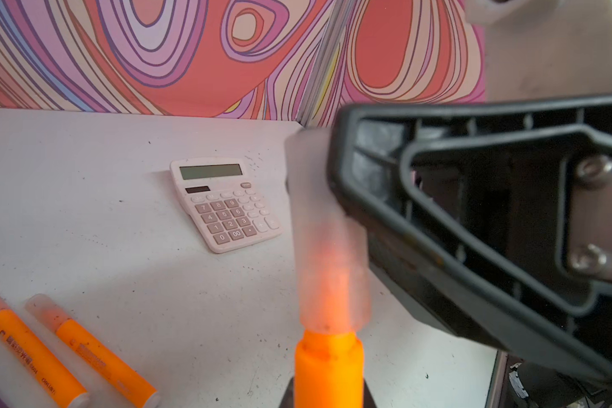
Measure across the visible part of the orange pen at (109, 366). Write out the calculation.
Physical size ≈ 13.7 cm
Edges: (32, 297), (156, 407)
Size in pixels = √((156 - 32)² + (407 - 297)²) = 166 px
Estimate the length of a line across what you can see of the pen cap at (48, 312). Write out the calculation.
Physical size ≈ 3.4 cm
Edges: (31, 297), (61, 324)
Size in pixels = √((61 - 31)² + (324 - 297)²) = 40 px
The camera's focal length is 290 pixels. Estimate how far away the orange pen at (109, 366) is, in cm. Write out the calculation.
Distance = focal length · physical size / size in pixels = 290 · 13.7 / 166 = 23.9 cm
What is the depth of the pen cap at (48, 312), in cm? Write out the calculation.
Distance = focal length · physical size / size in pixels = 290 · 3.4 / 40 = 24.6 cm
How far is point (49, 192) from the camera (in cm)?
32.8
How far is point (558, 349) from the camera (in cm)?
6.9
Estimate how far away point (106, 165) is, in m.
0.397
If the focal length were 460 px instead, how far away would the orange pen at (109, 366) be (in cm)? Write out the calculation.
Distance = focal length · physical size / size in pixels = 460 · 13.7 / 166 = 38.0 cm
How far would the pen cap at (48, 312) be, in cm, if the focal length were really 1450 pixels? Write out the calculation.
Distance = focal length · physical size / size in pixels = 1450 · 3.4 / 40 = 123.2 cm
